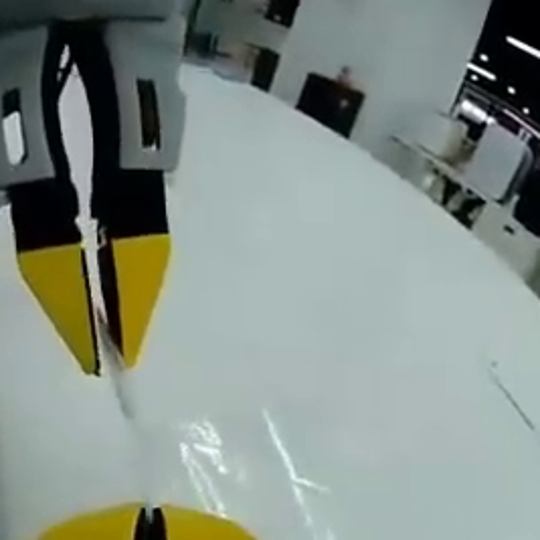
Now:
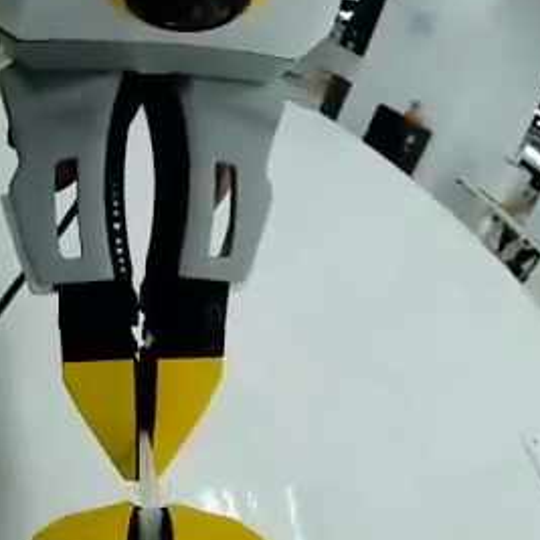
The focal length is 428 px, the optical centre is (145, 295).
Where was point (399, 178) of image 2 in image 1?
[335, 140]
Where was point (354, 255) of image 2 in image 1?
[295, 210]
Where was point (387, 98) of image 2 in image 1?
[316, 65]
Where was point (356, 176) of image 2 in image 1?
[291, 139]
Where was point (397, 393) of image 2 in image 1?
[352, 328]
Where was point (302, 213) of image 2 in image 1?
[240, 176]
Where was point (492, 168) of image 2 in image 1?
[427, 123]
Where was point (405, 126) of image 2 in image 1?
[337, 91]
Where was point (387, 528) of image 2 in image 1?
[362, 449]
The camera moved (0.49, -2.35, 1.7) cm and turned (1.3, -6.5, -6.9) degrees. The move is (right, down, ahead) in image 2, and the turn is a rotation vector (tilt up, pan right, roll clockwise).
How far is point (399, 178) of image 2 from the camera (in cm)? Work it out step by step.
Match in image 1: (335, 140)
Lens distortion: too large to triangulate
Estimated depth ≈ 107.7 cm
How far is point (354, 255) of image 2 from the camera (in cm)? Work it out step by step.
Match in image 1: (295, 210)
Lens distortion: too large to triangulate
Estimated depth ≈ 53.6 cm
